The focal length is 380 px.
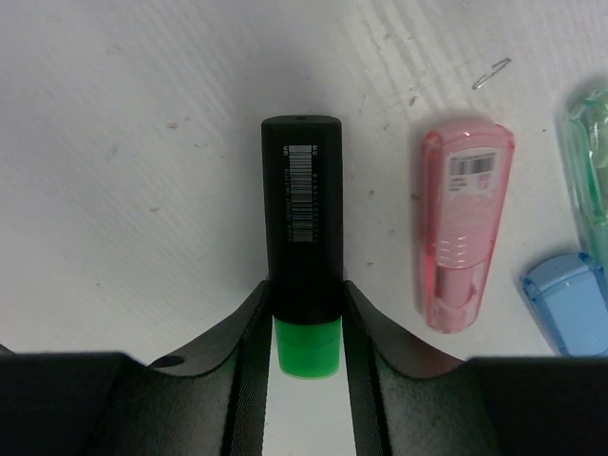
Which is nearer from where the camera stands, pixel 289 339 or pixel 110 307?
pixel 289 339

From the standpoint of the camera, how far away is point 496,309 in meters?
0.16

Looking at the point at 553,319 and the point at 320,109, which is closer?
the point at 320,109

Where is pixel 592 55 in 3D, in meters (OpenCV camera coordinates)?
(0.082, -0.052, 0.108)

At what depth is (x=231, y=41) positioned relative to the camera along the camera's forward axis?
10.4 cm

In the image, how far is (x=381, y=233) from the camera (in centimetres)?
13.8

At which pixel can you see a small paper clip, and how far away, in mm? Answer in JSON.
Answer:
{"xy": [489, 72], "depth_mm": 110}

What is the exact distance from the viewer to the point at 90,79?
0.11 meters

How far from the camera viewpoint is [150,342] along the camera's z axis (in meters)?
0.16

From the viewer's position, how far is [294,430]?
0.20m

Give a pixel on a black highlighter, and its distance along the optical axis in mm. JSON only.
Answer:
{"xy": [302, 210], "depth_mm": 114}

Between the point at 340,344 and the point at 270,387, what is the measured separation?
17 mm

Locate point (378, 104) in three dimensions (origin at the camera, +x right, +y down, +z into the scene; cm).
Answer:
(2.1, -3.9, 11.4)

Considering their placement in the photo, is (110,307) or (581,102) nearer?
(581,102)

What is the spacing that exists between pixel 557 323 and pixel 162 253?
15.5 cm

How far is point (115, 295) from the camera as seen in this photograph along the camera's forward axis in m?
0.15

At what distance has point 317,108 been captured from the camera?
11.4 centimetres

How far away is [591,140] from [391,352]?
0.10 m

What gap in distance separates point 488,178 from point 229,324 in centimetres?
8.9
